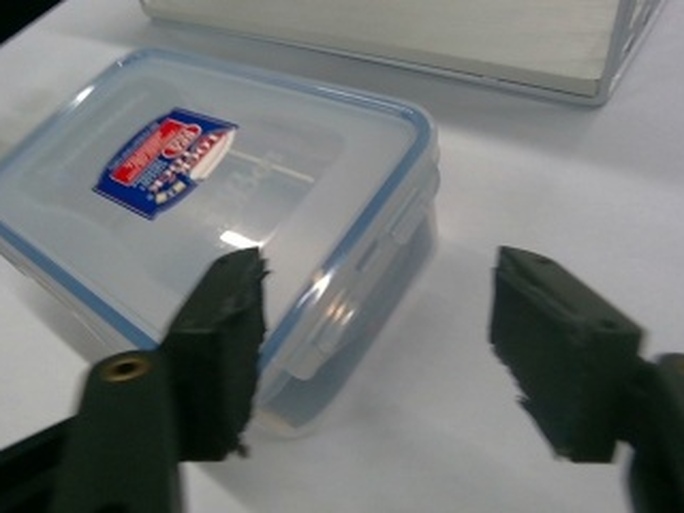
the surface at [167, 140]/the box at [216, 201] farther from lens: surface at [167, 140]
the surface at [400, 443] ↔ the box at [216, 201] distance (metres): 0.115
farthest of the surface at [616, 409] and the surface at [313, 484]: surface at [313, 484]
camera range to the surface at [608, 257] (metres): 0.197
nearer of the surface at [114, 454] and the surface at [400, 443]: surface at [114, 454]
the surface at [293, 229] z-depth (metres): 0.155
